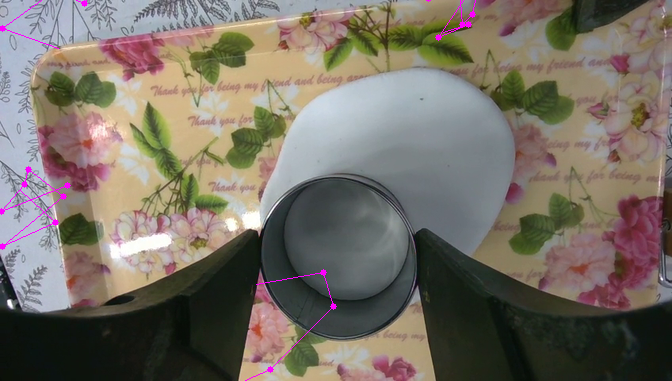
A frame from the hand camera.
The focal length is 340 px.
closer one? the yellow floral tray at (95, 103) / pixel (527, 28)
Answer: pixel (527, 28)
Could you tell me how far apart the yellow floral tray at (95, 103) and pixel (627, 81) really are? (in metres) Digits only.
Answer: 0.264
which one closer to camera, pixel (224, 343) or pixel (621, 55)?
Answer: pixel (224, 343)
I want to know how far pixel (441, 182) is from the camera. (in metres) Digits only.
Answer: 0.158
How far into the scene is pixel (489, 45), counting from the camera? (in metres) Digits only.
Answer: 0.157
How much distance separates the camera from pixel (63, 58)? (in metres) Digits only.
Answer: 0.172
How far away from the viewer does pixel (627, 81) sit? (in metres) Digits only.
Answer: 0.150
